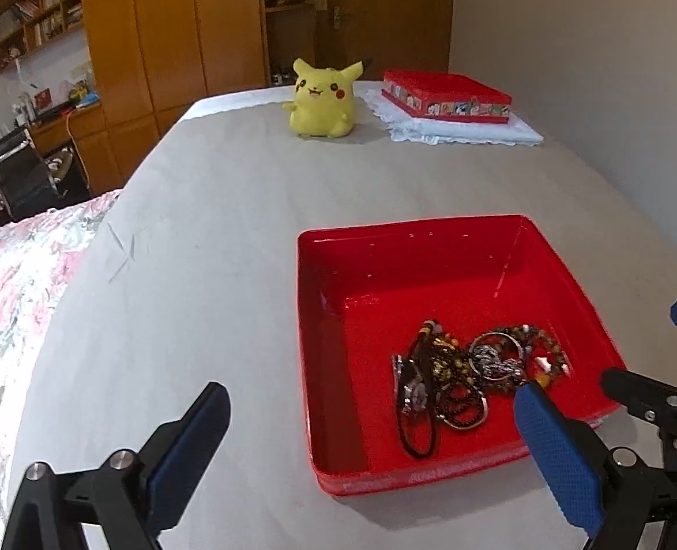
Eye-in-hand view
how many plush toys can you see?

just one

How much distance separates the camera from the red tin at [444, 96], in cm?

Approximately 64.0 centimetres.

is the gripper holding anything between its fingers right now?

no, nothing's in its grip

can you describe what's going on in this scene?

a gripper with dark blue pads is over a surface covered in a greyish cloth, near an open red box with a pile of bracelets and other jewelry in it. further back there's a yellow pikachu toy and a red lid-like box with pictures along its side, sitting on a white cloth. behind that are wooden cabinets, with some shelves and a dark chair off to the left.

